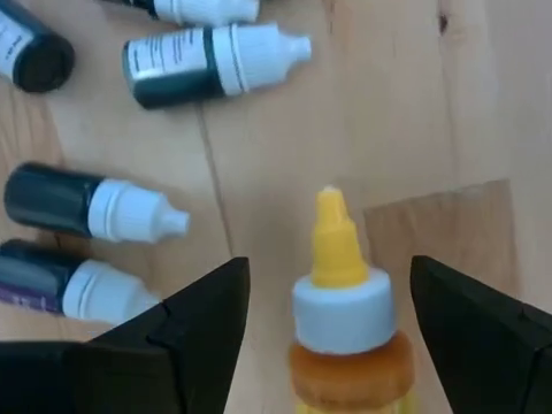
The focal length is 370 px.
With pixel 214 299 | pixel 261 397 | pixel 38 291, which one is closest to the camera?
pixel 214 299

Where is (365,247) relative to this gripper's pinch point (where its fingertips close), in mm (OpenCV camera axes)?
(11, -7, 9)

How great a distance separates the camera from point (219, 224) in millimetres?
119

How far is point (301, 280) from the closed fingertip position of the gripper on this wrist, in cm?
1.2

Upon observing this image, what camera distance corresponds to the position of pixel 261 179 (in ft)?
0.382

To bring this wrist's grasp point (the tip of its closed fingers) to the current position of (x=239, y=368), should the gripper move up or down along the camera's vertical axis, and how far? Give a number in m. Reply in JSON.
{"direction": "down", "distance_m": 0.035}

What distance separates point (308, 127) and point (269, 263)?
4.5 cm

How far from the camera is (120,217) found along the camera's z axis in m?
0.105

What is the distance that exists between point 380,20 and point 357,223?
0.199 ft

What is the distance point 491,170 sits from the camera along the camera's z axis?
0.111 metres

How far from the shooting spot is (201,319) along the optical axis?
70 mm

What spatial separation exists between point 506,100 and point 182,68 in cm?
9.4

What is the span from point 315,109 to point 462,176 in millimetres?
50

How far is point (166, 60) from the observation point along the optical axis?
95mm

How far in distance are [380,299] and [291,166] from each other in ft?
0.156

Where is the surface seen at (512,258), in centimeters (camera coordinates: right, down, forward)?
(7.6, 1.7, 11.5)

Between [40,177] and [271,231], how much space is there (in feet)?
0.217

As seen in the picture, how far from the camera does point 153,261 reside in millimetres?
123

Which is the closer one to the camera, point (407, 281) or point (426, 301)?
point (426, 301)

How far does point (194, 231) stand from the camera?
120 millimetres

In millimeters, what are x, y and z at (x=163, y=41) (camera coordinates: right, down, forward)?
(-28, -42, 96)

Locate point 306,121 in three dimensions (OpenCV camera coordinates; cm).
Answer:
(0.9, -2.6, 11.3)

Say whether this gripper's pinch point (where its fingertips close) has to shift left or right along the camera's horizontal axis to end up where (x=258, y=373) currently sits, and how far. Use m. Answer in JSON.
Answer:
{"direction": "left", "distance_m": 0.023}

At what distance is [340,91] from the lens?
0.363 ft

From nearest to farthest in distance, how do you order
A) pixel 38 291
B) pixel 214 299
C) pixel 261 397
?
pixel 214 299 < pixel 38 291 < pixel 261 397

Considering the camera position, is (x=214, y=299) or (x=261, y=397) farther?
(x=261, y=397)
